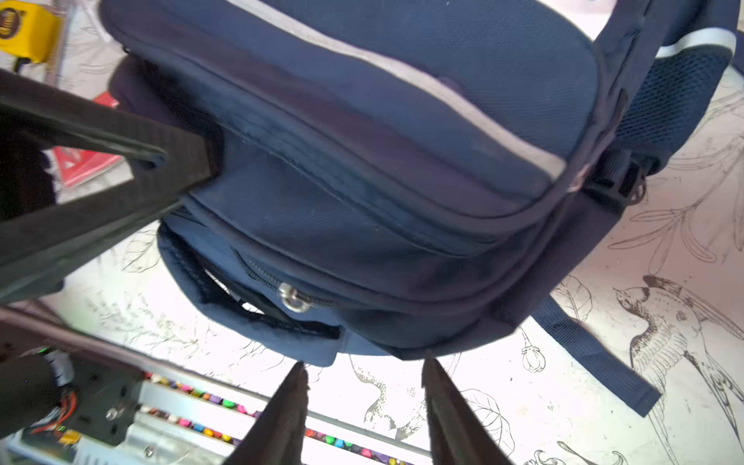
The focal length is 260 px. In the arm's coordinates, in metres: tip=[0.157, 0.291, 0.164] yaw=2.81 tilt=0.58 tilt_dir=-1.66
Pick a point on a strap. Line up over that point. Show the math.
Strap: pixel (618, 378)
Spot straight below the gripper: (388, 299)
Offset right in the picture ≈ 0.191 m
Offset up in the picture ≈ -0.058 m
Picture right, in the arm's axes = (cos(yaw), sin(yaw)) = (cos(2.81), sin(2.81)) = (-0.946, 0.326)
Picture up, in the arm's axes = (-sin(yaw), cos(yaw)) = (-0.326, -0.946)
Move = offset right × picture right + offset up × picture up = 0.191 × (-0.946, 0.326) + (-0.058) × (-0.326, -0.946) = (-0.162, 0.117) m
Goal = tip + move = (0.157, 0.291) + (-0.162, 0.117) = (-0.005, 0.408) m
Length of the move = √((-0.162)² + 0.117²) = 0.200 m
Lined up before moving (within 0.02 m)? 0.200 ≥ 0.02, so no
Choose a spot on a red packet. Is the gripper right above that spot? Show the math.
Red packet: pixel (81, 165)
Spot straight below the gripper: (388, 299)
Offset right in the picture ≈ -0.337 m
Offset up in the picture ≈ 0.135 m
Picture right, in the arm's axes = (cos(yaw), sin(yaw)) = (cos(2.81), sin(2.81)) = (-0.946, 0.326)
Picture up, in the arm's axes = (-sin(yaw), cos(yaw)) = (-0.326, -0.946)
Move = offset right × picture right + offset up × picture up = -0.337 × (-0.946, 0.326) + 0.135 × (-0.326, -0.946) = (0.275, -0.238) m
Goal = tip + move = (0.157, 0.291) + (0.275, -0.238) = (0.432, 0.053) m
Length of the move = √(0.275² + (-0.238)²) = 0.364 m
Lined up (within 0.02 m)? 0.364 ≥ 0.02, so no
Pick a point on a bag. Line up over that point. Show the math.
Bag: pixel (438, 142)
Spot straight below the gripper: (388, 299)
Offset right in the picture ≈ 0.029 m
Offset up in the picture ≈ 0.079 m
Picture right, in the arm's axes = (cos(yaw), sin(yaw)) = (cos(2.81), sin(2.81)) = (-0.946, 0.326)
Picture up, in the arm's axes = (-sin(yaw), cos(yaw)) = (-0.326, -0.946)
Move = offset right × picture right + offset up × picture up = 0.029 × (-0.946, 0.326) + 0.079 × (-0.326, -0.946) = (-0.053, -0.065) m
Goal = tip + move = (0.157, 0.291) + (-0.053, -0.065) = (0.104, 0.226) m
Length of the move = √((-0.053)² + (-0.065)²) = 0.084 m
Lined up before moving (within 0.02 m)? 0.084 ≥ 0.02, so no
